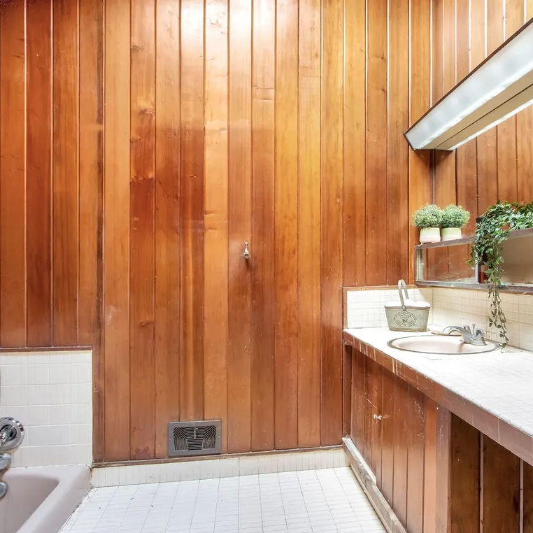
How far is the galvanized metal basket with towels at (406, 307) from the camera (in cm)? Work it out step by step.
Edges: (402, 279), (402, 331)
True span ≈ 27.2 cm
Span in pixels = 331 − 279 = 52 px
Focal length ≈ 380 px
Depth = focal length × true span / span in pixels = 380 × 27.2 / 52 = 198.8 cm
